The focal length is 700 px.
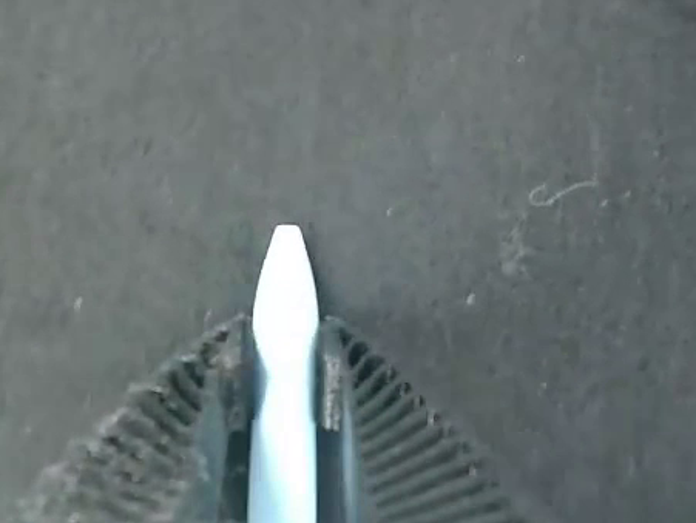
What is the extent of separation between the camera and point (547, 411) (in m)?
0.127

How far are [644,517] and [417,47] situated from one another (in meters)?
0.093

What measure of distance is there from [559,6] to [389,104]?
3.7cm

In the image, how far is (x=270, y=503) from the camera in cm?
11.5

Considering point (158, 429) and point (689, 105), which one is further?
point (689, 105)

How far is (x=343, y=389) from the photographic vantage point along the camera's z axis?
110 millimetres

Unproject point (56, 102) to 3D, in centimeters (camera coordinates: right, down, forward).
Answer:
(-4.7, -2.6, 11.1)

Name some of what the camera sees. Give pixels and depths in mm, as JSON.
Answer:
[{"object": "pale blue stick", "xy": [284, 458], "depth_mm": 115}]

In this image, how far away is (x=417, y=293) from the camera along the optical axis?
120mm

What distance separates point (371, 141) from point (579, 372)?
0.056m

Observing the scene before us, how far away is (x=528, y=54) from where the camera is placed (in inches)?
5.00

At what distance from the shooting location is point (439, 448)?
9.9cm

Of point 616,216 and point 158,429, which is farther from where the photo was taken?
point 616,216

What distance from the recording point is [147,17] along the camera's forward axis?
0.374 feet

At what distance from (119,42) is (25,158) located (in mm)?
24

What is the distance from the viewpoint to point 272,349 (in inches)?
4.55

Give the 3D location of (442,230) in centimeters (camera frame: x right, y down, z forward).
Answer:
(1.7, -0.5, 12.4)
